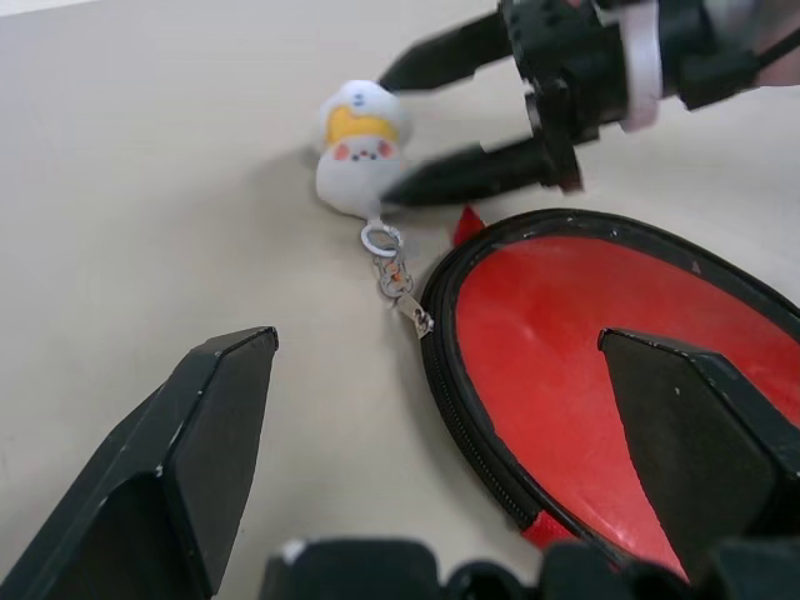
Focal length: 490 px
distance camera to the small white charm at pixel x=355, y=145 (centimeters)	24.2
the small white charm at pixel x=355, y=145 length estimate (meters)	0.073
